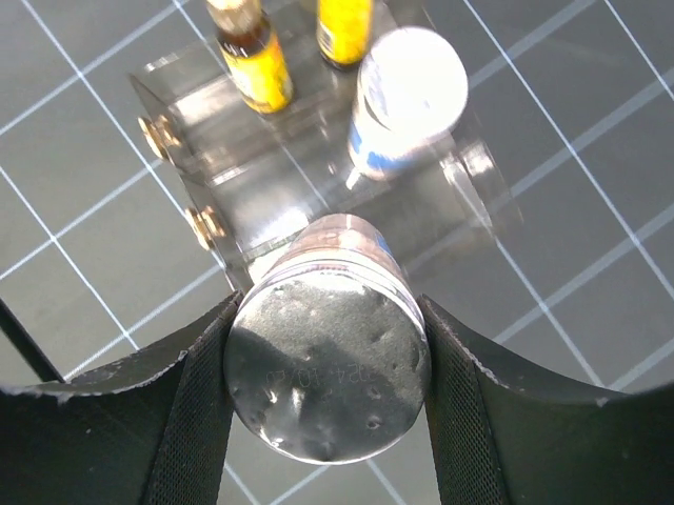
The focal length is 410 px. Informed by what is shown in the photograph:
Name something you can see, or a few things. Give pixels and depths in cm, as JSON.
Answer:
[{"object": "racked white bottle", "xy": [412, 89], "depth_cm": 22.4}]

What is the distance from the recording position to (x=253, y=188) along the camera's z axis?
372 millimetres

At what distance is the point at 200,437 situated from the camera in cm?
9.7

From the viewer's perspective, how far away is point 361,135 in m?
0.282

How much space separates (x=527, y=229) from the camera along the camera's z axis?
38.0cm

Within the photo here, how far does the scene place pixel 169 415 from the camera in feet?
0.261

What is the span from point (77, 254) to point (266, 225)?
0.174 m

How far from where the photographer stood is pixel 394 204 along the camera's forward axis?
37.6 centimetres

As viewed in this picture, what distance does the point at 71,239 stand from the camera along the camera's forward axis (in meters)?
0.370

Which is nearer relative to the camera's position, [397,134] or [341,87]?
[397,134]

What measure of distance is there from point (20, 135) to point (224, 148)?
7.24 inches

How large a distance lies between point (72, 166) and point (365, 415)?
375 mm

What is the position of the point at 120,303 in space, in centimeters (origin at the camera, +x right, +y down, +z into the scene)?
(-19.8, 4.7, 37.3)

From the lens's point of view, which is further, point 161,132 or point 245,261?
point 245,261

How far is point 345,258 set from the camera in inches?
4.86

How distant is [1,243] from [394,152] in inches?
14.19

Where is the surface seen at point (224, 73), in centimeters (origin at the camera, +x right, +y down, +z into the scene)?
(-10.2, -16.1, 37.0)

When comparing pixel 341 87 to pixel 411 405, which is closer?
pixel 411 405
